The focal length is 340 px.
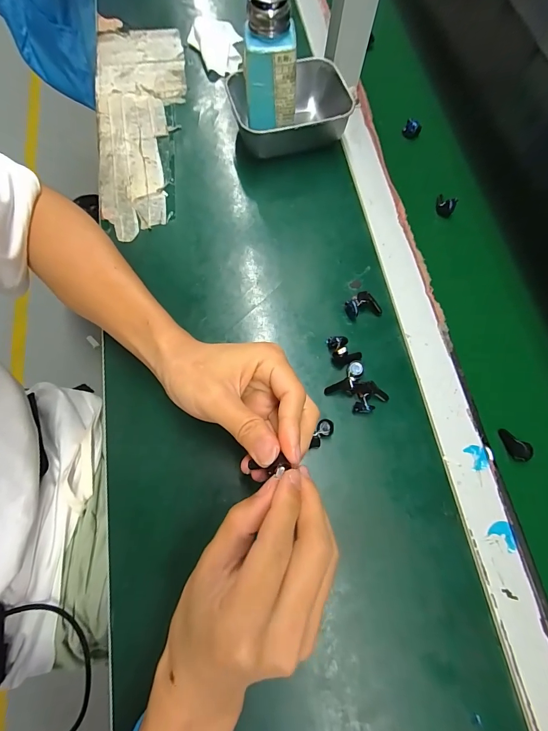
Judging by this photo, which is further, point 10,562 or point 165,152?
point 165,152

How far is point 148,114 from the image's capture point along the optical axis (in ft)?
1.490

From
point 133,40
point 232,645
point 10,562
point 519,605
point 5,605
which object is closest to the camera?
point 232,645

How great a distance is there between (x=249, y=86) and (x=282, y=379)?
33.9 centimetres

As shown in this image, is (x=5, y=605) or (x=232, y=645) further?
(x=5, y=605)

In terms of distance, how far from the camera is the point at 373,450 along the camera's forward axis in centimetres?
30.7

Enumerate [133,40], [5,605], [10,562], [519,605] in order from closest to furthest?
[519,605], [10,562], [5,605], [133,40]

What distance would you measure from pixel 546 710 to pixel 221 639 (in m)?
0.276

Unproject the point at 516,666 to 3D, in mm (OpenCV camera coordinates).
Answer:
(184, 229, 251)

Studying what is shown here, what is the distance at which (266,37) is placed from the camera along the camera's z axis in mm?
337

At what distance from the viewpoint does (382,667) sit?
250 mm

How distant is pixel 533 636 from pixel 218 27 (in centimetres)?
81.2

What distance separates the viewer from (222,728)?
0.190 meters

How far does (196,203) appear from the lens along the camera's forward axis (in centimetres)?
40.3

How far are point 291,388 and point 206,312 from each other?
165 mm

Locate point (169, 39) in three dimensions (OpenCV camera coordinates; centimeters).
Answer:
(-14.9, -46.4, 50.8)

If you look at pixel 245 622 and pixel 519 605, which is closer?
pixel 245 622

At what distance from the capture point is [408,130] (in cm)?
45.1

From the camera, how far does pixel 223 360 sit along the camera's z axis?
24.0 centimetres

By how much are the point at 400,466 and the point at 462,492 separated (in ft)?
0.191

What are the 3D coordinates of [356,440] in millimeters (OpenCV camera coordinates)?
(77, 70, 312)

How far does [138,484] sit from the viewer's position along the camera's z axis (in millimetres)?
304

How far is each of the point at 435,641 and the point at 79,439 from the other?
0.434m
